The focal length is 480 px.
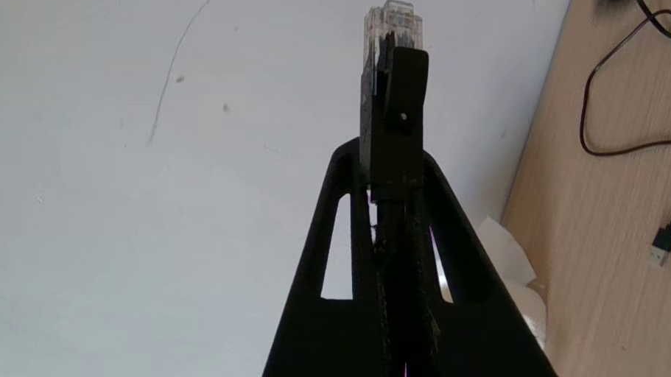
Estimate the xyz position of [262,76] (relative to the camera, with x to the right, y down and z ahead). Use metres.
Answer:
(-0.070, -0.108, 0.454)

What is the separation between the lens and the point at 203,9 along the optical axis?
43.8cm

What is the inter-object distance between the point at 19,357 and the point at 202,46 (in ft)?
1.013

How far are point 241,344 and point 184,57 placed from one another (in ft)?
0.896

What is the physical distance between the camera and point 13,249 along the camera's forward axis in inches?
15.59

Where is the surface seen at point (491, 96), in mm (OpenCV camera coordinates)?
(176, -104, 531)

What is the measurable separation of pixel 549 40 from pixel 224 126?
39.2 cm

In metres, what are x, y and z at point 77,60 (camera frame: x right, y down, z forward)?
(-0.223, -0.112, 0.409)

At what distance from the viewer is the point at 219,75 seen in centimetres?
44.3

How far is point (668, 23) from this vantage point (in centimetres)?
42.1

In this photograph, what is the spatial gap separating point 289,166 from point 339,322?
1.279ft

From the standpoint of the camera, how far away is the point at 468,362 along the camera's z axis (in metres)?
0.072

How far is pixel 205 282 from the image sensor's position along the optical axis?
443 mm

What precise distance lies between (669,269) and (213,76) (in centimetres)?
41.0

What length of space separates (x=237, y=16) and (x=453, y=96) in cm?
24.1

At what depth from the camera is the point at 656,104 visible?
1.335 ft

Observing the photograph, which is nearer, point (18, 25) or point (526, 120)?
point (18, 25)

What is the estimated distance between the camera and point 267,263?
45.9 centimetres

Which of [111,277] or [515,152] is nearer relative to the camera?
[111,277]

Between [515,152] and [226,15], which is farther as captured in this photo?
[515,152]

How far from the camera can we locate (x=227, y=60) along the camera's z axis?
445 mm
